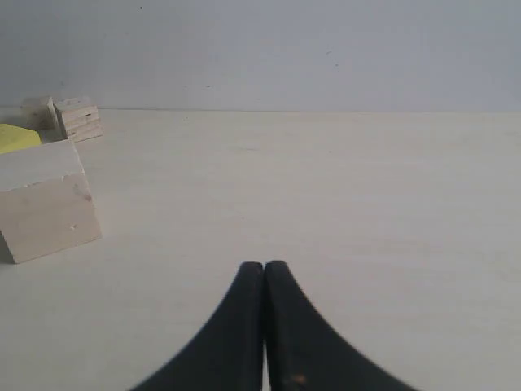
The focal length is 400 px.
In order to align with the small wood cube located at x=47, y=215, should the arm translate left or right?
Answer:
left
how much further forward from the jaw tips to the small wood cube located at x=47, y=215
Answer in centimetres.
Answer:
23.9
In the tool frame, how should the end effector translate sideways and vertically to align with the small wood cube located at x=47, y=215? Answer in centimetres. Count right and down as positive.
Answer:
-19.4, 8.7
